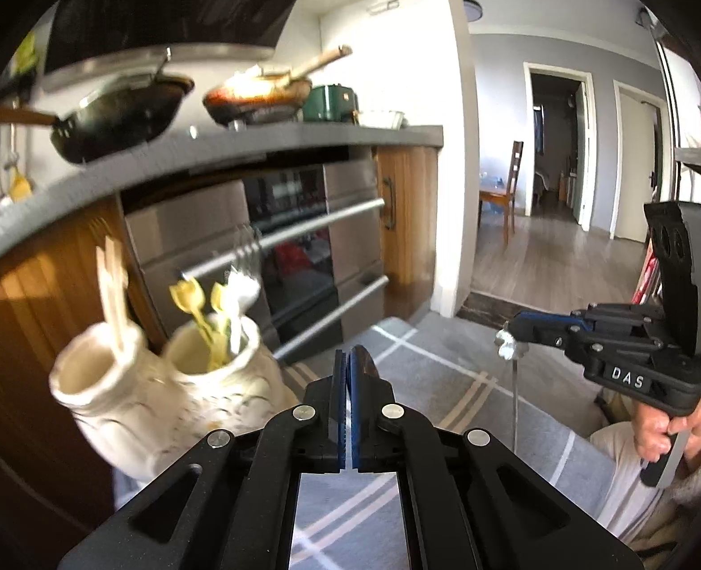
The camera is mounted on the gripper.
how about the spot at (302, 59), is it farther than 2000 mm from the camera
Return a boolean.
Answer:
false
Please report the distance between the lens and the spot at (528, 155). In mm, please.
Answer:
2535 mm or so.
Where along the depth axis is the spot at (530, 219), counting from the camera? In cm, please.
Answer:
I'd say 269.4 cm.
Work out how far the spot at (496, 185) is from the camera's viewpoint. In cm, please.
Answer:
Approximately 278.0 cm.
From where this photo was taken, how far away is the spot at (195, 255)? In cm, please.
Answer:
The camera is 37.0 cm from the spot at (195, 255).
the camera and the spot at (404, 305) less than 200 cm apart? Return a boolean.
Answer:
true
